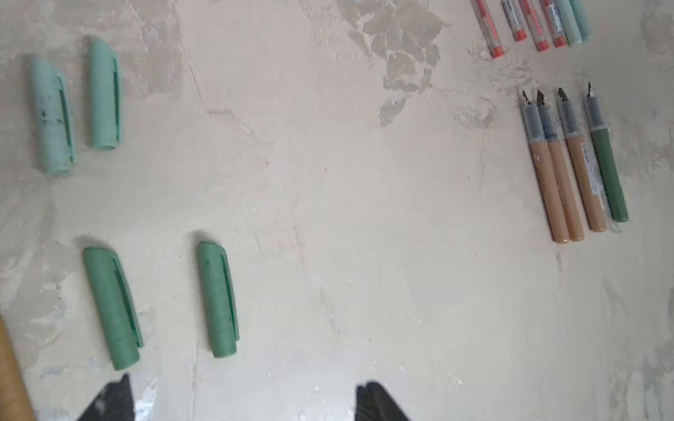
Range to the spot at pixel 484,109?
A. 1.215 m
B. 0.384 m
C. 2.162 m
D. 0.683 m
B. 0.384 m
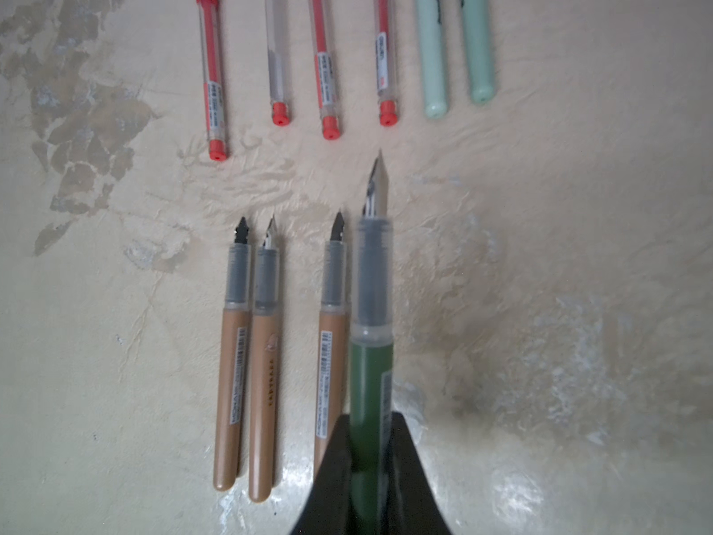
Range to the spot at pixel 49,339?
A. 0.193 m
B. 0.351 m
A. 0.193 m
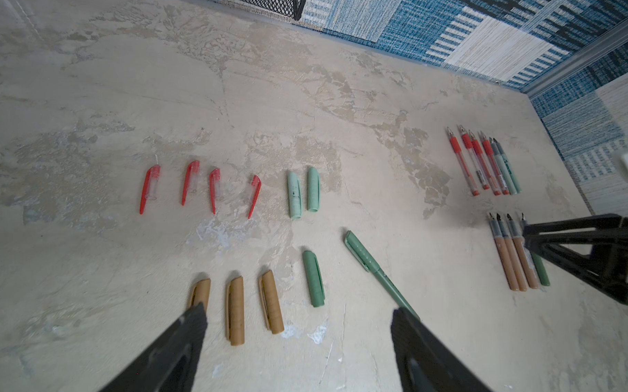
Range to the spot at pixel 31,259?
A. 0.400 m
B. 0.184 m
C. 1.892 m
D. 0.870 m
B. 0.184 m
